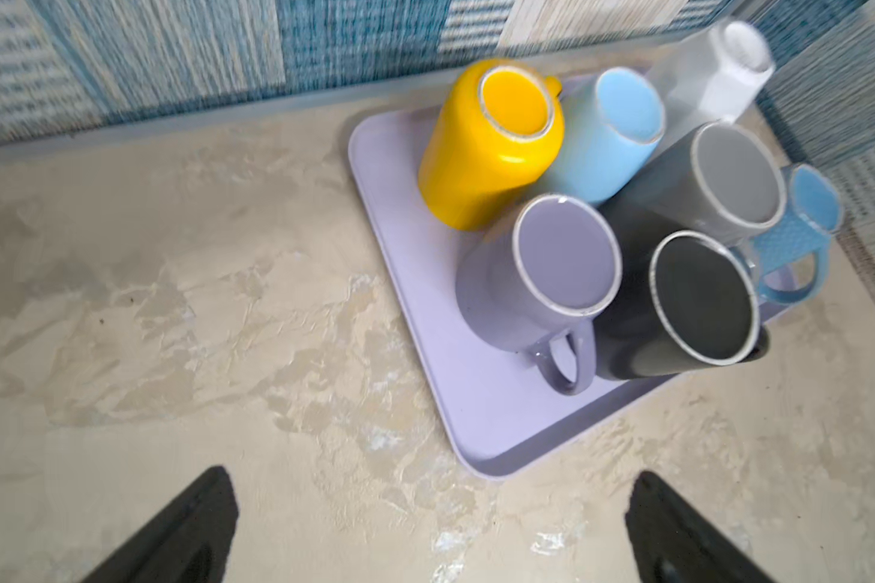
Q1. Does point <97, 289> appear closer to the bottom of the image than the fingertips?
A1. no

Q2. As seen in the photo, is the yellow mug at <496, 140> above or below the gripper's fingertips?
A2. above

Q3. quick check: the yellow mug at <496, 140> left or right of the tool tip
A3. right

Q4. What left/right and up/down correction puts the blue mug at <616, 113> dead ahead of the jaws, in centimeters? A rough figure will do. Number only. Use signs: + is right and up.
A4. 12, 5

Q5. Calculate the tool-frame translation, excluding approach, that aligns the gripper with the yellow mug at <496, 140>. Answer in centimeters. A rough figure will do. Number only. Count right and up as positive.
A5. 3, 4

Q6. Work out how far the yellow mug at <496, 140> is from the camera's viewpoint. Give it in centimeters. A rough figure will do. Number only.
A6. 24

